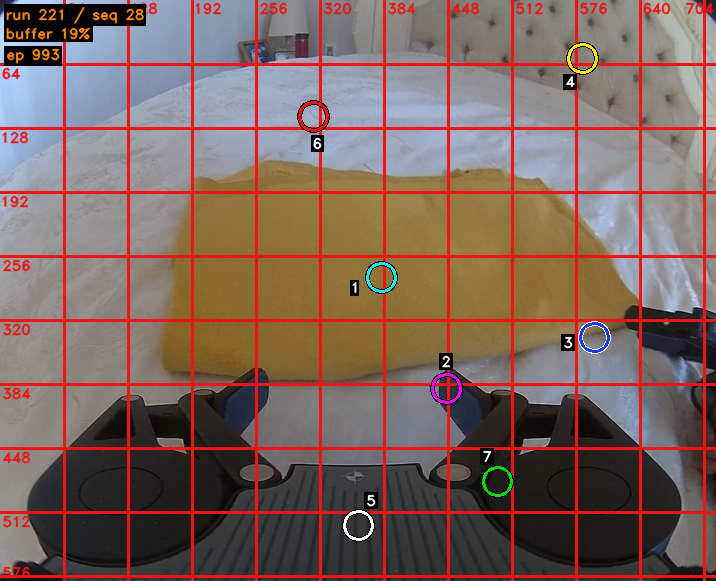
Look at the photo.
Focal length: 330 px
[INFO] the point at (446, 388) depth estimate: 0.125 metres.
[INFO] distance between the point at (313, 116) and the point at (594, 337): 0.463 metres.
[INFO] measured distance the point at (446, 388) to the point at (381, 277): 0.123 metres.
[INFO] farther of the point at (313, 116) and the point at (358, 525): The point at (313, 116).
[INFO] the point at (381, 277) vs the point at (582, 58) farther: The point at (582, 58).
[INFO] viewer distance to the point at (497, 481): 0.055 metres.
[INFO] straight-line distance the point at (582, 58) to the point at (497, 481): 1.483 metres.
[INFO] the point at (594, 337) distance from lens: 0.206 metres.
